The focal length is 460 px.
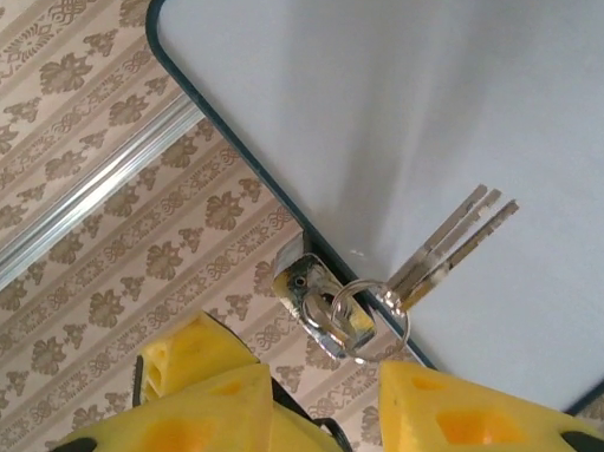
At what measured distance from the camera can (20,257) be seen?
0.823m

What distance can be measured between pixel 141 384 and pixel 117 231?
0.662 meters

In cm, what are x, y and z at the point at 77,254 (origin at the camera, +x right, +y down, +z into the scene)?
(-39.8, 5.0, 83.4)

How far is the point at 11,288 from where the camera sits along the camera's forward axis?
2.798ft

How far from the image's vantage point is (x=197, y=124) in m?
0.813

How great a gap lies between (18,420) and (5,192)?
16.10 inches

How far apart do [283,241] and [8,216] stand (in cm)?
45.3

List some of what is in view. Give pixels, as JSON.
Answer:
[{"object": "padlock", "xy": [323, 295]}]

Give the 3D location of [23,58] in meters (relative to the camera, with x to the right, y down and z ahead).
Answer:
(-0.323, -0.195, 0.534)

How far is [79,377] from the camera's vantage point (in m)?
0.811

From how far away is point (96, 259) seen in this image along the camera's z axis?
0.826 m

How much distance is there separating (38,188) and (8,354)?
31.8 centimetres

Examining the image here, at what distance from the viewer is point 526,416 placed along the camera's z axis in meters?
0.067

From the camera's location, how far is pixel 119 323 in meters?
0.806

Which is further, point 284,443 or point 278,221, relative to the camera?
point 278,221

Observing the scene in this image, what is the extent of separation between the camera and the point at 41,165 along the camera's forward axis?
71.5 cm

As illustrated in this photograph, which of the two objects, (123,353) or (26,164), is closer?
(26,164)
